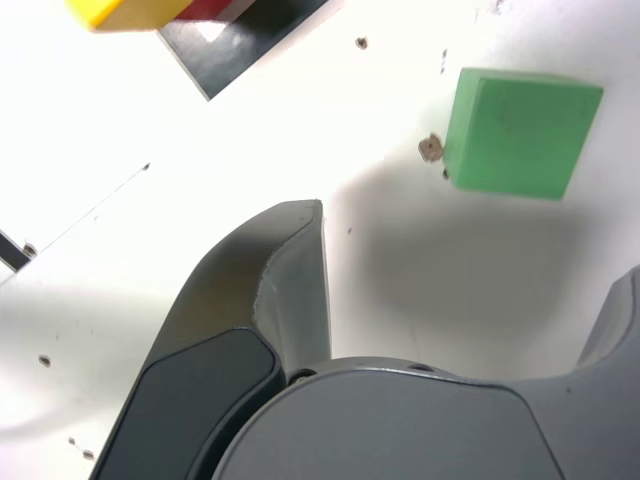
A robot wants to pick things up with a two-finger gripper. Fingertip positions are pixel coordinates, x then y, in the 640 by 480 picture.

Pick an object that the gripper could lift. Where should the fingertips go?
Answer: [[412, 156], [613, 91]]

